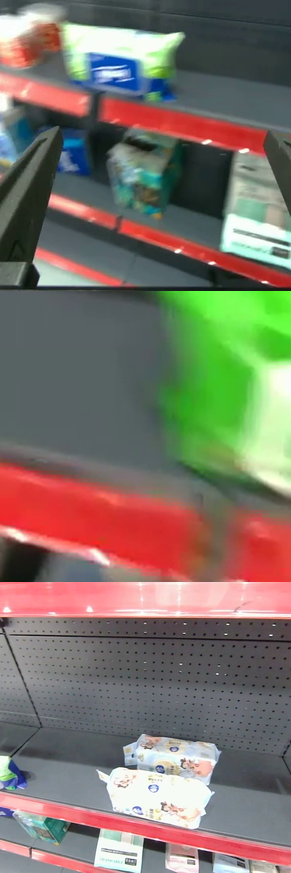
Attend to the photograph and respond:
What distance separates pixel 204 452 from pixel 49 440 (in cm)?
7.7

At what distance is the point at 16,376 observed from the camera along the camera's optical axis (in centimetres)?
35.4

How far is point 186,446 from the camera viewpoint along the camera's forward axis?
30.9 cm

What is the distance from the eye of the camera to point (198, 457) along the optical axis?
0.309 meters

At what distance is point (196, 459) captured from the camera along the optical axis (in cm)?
31.0

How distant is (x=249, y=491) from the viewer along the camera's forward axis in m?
0.305

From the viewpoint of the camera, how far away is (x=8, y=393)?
34.4 centimetres

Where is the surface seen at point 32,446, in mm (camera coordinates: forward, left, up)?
(320, 58, -5)

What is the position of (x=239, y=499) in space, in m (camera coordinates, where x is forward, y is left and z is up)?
(0.306, -0.039, -0.028)

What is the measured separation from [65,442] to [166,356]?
0.084m

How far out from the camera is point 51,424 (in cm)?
33.1

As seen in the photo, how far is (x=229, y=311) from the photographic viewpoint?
240 millimetres

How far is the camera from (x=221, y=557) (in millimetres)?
316

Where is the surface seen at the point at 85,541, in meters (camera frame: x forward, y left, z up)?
(0.327, 0.033, -0.053)

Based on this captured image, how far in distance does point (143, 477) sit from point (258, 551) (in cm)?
6.2
